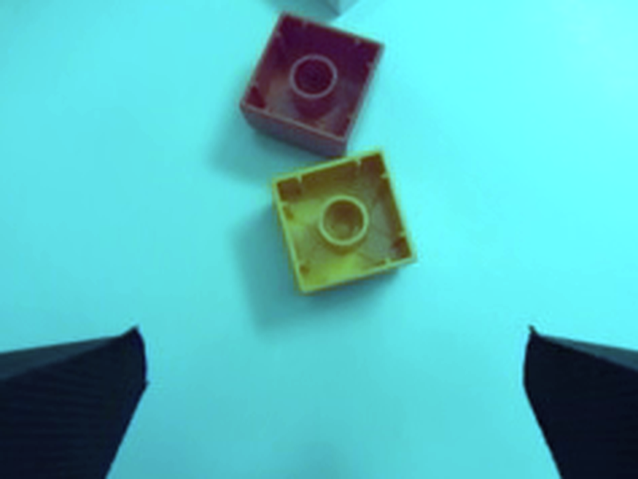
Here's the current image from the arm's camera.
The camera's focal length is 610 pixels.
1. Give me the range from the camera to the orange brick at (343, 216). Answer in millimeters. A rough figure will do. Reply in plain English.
Along the camera's viewing axis, the orange brick at (343, 216) is 165 mm out.
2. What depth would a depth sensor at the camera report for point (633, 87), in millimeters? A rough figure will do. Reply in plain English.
Point (633, 87) is at a depth of 182 mm.
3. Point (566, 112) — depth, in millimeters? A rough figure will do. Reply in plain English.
From the look of it, point (566, 112) is 182 mm from the camera.
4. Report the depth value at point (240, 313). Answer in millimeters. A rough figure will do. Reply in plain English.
From the look of it, point (240, 313) is 179 mm from the camera.
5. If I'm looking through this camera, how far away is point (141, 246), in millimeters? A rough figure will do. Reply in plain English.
Along the camera's viewing axis, point (141, 246) is 183 mm out.
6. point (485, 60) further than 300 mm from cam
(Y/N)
N
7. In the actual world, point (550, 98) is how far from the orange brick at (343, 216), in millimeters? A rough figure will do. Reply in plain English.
Taking depth into account, point (550, 98) and the orange brick at (343, 216) are 80 mm apart.
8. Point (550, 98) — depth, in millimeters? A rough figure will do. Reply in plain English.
Point (550, 98) is at a depth of 182 mm.
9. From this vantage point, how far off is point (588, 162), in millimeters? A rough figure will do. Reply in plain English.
Point (588, 162) sits 179 mm from the camera.
